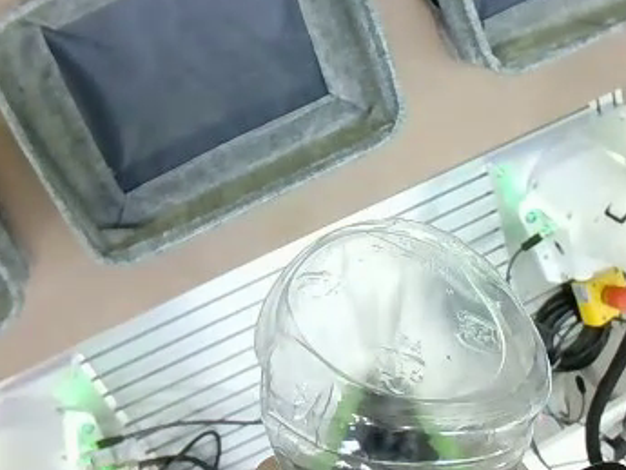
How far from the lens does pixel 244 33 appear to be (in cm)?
54.2

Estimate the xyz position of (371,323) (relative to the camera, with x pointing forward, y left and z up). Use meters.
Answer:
(0.115, -0.010, -0.016)

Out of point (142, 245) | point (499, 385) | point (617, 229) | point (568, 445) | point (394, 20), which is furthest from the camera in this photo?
point (568, 445)

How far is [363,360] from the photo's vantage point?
0.360 ft

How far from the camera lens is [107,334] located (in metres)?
0.793

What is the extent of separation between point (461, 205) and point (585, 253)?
17.7 centimetres

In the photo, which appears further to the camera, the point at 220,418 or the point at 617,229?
the point at 220,418

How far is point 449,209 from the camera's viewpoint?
85.9 centimetres

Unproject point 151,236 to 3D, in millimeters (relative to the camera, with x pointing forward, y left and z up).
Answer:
(538, 135, -1)

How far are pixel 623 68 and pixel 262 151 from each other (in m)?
0.418

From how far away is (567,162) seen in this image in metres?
0.840

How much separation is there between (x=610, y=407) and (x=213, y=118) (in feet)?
2.730

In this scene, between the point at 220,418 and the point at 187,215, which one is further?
the point at 220,418

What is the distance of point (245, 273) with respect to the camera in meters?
0.811

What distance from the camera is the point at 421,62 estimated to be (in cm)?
60.4

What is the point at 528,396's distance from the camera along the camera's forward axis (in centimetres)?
10.8

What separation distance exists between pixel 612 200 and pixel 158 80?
0.542 metres
